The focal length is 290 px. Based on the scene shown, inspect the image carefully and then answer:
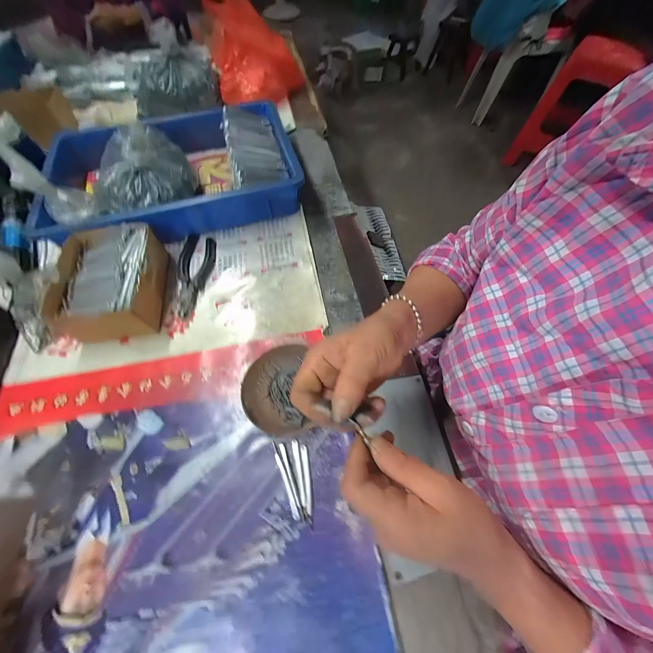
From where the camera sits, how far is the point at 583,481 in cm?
18.9

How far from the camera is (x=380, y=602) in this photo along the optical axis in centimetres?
28.0

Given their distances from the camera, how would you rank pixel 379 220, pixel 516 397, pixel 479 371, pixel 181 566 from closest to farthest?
1. pixel 516 397
2. pixel 479 371
3. pixel 181 566
4. pixel 379 220

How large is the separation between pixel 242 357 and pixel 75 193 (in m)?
0.393

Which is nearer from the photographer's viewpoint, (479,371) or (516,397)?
(516,397)

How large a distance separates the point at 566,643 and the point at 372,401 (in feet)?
0.640

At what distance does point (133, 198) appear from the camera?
454 mm

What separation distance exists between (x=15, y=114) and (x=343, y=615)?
1001 mm

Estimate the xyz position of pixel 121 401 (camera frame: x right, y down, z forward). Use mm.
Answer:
(-273, 99, 381)

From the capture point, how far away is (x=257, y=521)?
1.036 feet

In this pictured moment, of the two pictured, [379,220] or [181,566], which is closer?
[181,566]

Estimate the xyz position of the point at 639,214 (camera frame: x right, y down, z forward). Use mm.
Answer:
(200, -72, 182)

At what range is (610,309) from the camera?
0.175m

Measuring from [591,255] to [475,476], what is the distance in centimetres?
26.8

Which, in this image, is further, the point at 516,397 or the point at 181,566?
the point at 181,566

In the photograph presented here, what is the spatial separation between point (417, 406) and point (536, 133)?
180.3cm

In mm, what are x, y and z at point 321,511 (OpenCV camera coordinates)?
(-5, 207, 319)

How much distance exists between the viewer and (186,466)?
1.128 feet

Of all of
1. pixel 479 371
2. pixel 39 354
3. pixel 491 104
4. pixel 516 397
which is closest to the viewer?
pixel 516 397

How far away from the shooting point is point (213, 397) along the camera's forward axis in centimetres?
38.2

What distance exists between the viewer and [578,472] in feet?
0.634

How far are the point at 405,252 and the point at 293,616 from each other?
1561 millimetres

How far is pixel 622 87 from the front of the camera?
193 mm
